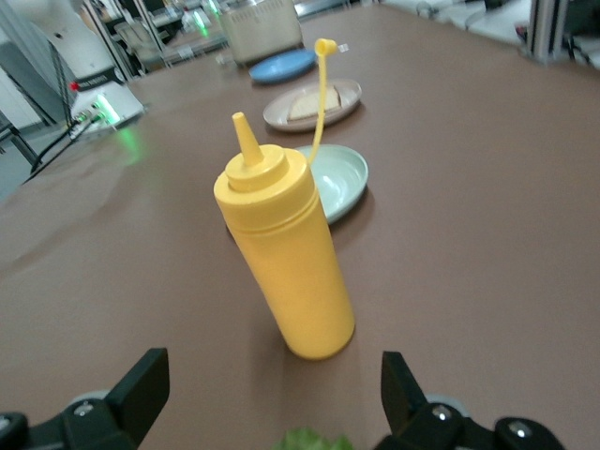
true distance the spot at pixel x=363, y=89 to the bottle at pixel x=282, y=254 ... 25 inches
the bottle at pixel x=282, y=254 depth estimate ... 9 inches
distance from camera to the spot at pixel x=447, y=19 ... 40 inches
